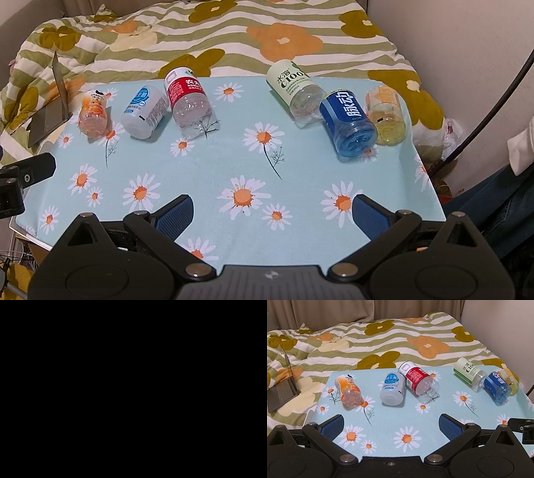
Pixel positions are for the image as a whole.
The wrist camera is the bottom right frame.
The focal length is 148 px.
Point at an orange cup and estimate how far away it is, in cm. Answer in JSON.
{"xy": [349, 390], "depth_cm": 36.3}
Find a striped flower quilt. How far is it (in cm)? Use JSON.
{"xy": [374, 343], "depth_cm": 101.2}
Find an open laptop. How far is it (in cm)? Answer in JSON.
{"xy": [282, 391], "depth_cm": 70.1}
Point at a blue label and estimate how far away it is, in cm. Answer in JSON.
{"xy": [391, 378], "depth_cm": 38.1}
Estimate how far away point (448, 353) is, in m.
0.88
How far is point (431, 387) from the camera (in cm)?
38.4
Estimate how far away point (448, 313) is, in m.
1.44
